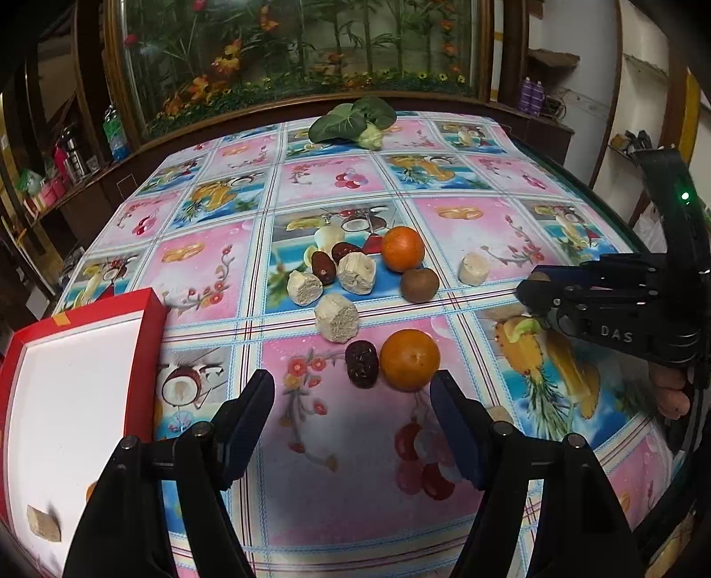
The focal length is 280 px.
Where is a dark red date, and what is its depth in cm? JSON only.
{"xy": [362, 363], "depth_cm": 13.9}
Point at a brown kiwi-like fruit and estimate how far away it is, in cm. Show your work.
Position in the image: (420, 285)
Endpoints: (400, 289), (439, 282)
Size in the image = √((439 - 400)² + (289 - 282)²) = 40 px
Actual size ≈ 2.6 cm
Distance from the camera = focal length · actual size / size in the image = 280 · 2.6 / 40 = 18.2 cm
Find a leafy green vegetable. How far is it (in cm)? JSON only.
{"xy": [356, 122], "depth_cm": 35.0}
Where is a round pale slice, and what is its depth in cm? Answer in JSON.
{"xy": [474, 268], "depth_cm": 18.4}
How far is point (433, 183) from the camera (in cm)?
29.5
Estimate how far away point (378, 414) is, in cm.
13.5
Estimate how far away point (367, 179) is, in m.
0.303
